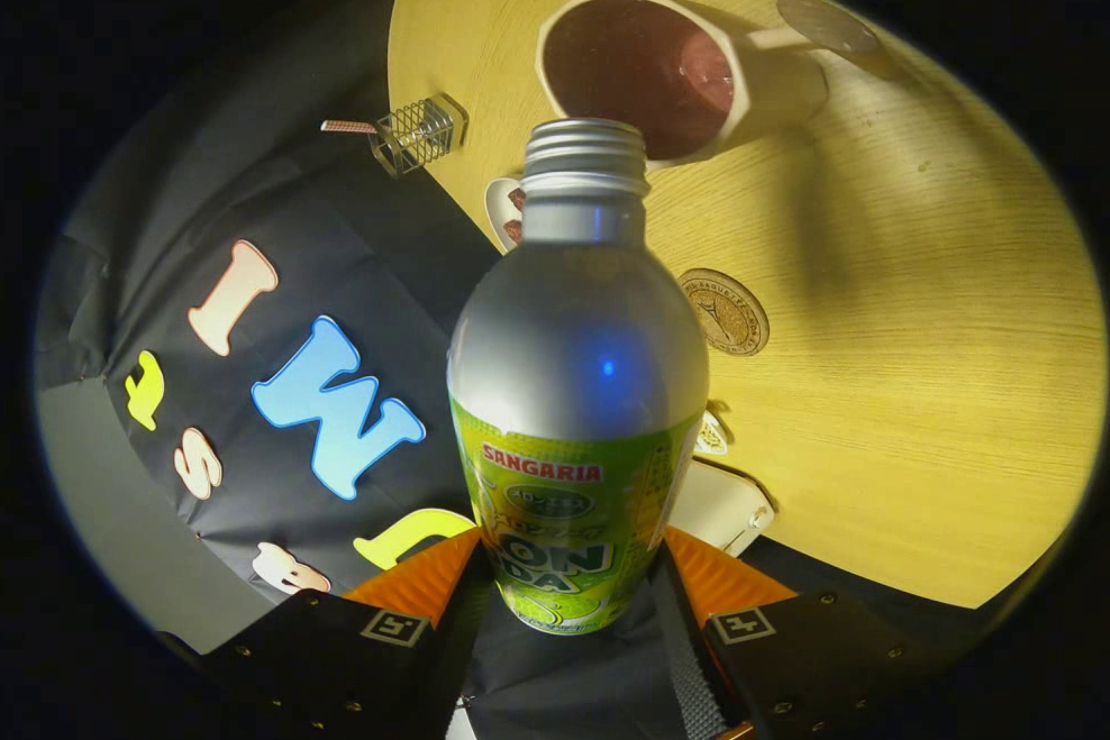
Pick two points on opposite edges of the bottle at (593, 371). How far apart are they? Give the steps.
Real span ≈ 6.0 cm
Opposite edges: (450, 403), (705, 347)
Apparent span = √((705 - 450)² + (403 - 347)²) = 261 px
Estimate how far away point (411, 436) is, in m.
0.69
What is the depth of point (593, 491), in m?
0.08
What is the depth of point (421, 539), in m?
0.72
